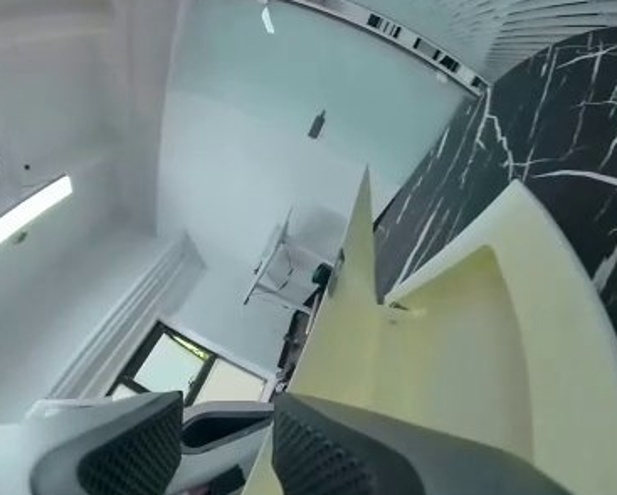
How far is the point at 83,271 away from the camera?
2327 millimetres

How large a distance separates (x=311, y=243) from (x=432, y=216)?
7.608 feet

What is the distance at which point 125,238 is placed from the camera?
9.634ft

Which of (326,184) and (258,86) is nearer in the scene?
(258,86)

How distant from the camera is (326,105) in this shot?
1.89 meters

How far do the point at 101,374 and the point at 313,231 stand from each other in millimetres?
2806

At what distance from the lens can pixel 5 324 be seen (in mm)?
1418

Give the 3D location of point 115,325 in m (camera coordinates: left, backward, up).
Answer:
(1.965, -2.044, -0.812)

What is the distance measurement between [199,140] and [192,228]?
3.920 ft

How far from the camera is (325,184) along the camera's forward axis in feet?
7.71

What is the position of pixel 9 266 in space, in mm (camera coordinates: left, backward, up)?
(2990, -1442, -130)

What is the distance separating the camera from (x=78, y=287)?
218.5cm

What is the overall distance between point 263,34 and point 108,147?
2.10 m

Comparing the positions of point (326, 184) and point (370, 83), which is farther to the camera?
point (326, 184)

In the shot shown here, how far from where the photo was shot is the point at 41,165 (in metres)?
1.60

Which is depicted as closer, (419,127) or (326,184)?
(419,127)

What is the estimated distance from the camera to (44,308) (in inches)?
70.80

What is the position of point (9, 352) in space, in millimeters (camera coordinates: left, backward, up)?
(3004, -1311, -1078)

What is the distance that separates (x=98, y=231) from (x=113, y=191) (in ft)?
2.07

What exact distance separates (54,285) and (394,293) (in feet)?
11.46

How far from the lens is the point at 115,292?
2.44 metres
